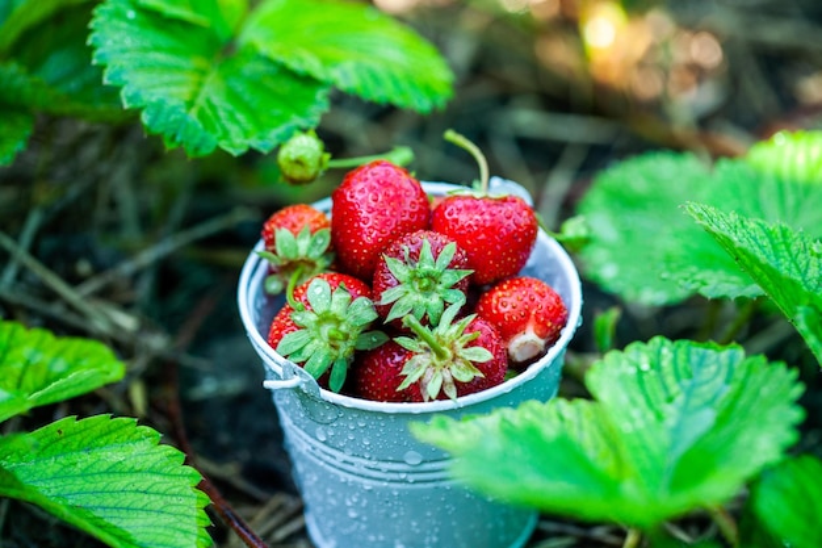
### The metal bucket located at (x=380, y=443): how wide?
Approximately 0.101 meters

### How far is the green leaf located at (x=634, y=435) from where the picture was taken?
Approximately 0.363 meters

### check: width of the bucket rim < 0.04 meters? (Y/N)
N

